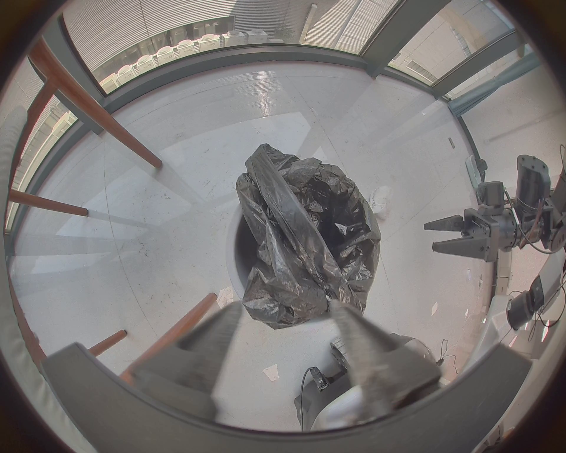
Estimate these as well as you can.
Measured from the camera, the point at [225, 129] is 17 in away.
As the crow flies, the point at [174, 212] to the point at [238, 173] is 8 in.
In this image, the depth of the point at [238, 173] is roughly 17 in.
